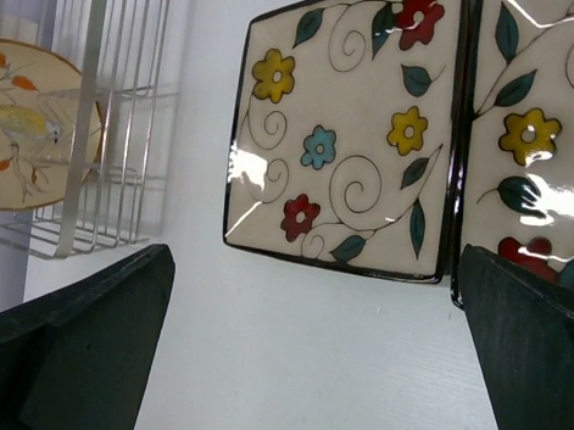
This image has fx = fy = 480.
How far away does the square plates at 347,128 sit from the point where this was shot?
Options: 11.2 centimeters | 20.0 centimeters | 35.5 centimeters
35.5 centimeters

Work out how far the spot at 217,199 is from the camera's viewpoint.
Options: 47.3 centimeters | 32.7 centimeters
47.3 centimeters

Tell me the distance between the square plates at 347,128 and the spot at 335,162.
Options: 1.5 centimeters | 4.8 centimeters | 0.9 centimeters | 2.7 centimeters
2.7 centimeters

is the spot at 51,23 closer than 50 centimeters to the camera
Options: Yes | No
No

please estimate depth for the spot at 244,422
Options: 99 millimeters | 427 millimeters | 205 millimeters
427 millimeters

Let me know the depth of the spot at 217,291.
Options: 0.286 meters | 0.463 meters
0.463 meters

